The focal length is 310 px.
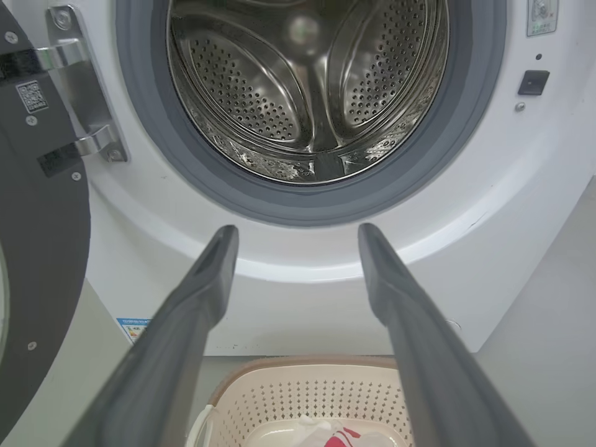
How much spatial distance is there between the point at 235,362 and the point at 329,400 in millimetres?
190

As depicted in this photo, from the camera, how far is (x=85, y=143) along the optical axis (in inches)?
10.93

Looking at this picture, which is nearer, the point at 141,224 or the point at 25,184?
the point at 25,184

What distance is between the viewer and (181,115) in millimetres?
343

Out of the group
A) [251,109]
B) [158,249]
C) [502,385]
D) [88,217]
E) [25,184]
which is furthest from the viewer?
[251,109]

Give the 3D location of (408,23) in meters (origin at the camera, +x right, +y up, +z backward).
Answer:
(0.217, 0.392, -0.576)

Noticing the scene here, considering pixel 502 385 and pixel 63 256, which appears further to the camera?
pixel 502 385

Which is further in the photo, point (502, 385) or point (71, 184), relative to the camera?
point (502, 385)

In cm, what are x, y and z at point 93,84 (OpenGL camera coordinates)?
(-18.7, 12.7, -27.4)

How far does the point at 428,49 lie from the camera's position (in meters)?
0.59

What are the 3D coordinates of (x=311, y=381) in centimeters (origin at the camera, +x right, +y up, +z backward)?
(1.9, -22.2, -43.3)

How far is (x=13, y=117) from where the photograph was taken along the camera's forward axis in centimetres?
21.8

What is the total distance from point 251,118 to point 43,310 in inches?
21.41

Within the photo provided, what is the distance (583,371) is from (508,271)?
0.34 m

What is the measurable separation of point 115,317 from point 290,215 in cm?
33.0

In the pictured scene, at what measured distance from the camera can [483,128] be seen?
299 millimetres

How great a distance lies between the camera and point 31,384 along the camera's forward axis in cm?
26.5

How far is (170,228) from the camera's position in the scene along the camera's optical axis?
0.38 metres

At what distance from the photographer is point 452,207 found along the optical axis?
35.7 centimetres

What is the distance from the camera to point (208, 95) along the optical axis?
0.67 meters

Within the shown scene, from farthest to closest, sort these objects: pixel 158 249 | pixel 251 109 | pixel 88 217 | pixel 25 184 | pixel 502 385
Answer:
pixel 251 109
pixel 502 385
pixel 158 249
pixel 88 217
pixel 25 184

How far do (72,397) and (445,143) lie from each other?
69.2 cm

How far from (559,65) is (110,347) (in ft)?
2.53
